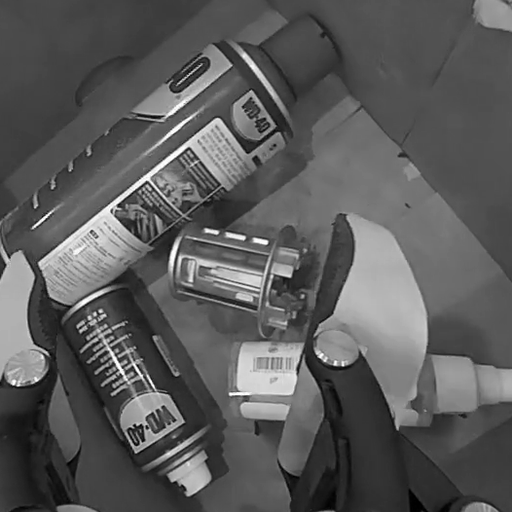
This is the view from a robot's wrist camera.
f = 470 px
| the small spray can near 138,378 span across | 4 cm |
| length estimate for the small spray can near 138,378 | 12 cm |
